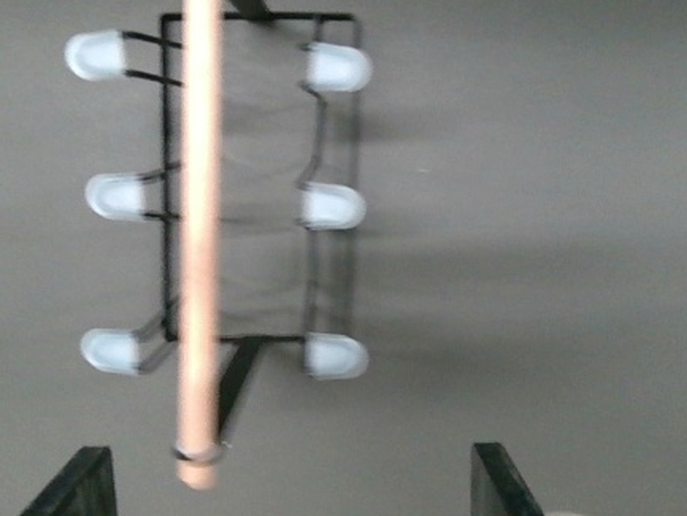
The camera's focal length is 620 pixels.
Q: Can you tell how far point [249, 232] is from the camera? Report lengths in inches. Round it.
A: 17
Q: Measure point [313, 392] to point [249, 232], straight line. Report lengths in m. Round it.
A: 0.13
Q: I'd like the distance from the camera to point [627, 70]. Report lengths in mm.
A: 421
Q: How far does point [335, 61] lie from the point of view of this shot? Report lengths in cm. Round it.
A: 28
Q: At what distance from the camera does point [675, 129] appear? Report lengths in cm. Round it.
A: 43
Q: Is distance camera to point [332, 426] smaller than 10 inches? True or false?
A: False.
